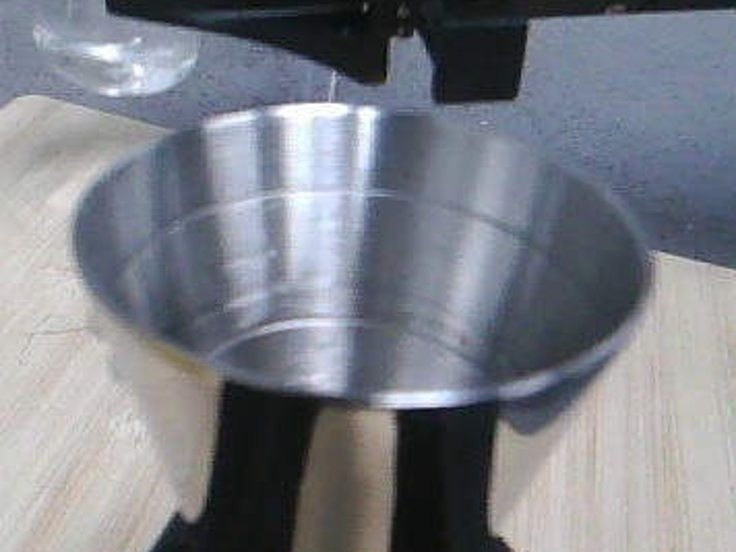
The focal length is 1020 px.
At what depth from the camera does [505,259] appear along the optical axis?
0.107 metres

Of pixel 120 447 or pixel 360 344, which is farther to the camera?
pixel 120 447

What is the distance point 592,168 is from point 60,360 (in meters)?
0.273

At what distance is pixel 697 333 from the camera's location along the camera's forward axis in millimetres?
326

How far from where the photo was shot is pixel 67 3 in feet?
0.895

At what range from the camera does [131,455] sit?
0.791 ft

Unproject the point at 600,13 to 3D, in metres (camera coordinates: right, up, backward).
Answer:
(0.063, 0.071, -0.283)

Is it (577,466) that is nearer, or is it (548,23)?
(577,466)

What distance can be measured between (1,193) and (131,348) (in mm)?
269

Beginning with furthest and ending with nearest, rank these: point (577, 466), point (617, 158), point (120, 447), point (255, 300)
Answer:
point (617, 158) > point (577, 466) > point (120, 447) > point (255, 300)

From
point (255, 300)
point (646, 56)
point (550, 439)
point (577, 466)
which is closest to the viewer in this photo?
point (550, 439)

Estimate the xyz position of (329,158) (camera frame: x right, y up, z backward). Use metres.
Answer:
(-0.004, 0.013, -0.108)

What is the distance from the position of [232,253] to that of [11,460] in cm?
15.0

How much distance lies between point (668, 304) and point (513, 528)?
0.409ft

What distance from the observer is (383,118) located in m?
0.108

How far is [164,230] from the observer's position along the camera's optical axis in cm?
10.1

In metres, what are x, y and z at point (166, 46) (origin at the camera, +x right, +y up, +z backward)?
(-0.056, 0.064, -0.284)

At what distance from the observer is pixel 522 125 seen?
0.481m

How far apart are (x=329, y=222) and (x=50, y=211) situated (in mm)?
230

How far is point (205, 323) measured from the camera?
0.107 meters

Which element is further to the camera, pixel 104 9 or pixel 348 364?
pixel 104 9

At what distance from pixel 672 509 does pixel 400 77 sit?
0.971 feet

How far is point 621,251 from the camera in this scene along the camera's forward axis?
0.305 ft
